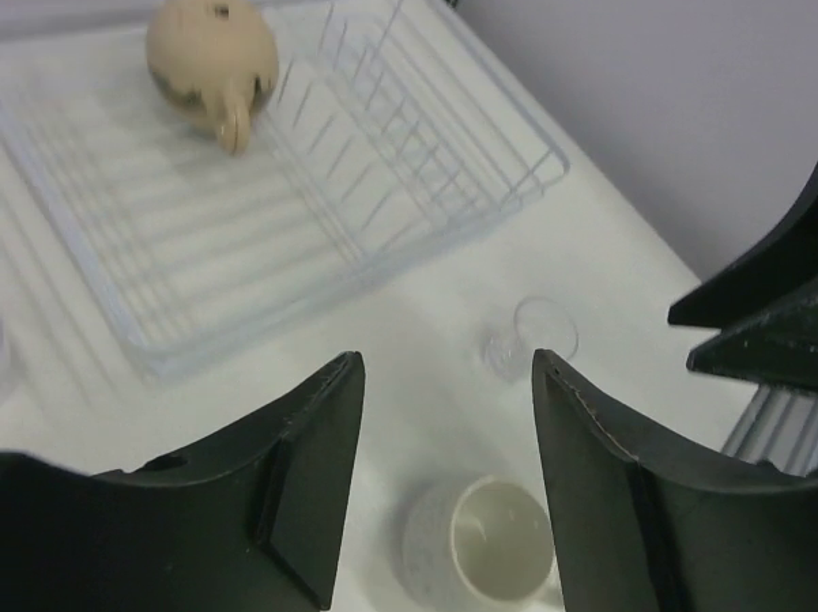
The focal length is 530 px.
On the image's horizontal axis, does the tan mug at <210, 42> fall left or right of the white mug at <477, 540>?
left
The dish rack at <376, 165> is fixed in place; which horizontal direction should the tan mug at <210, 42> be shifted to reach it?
right
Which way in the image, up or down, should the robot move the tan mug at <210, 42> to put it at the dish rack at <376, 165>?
down
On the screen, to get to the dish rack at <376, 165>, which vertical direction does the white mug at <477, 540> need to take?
up
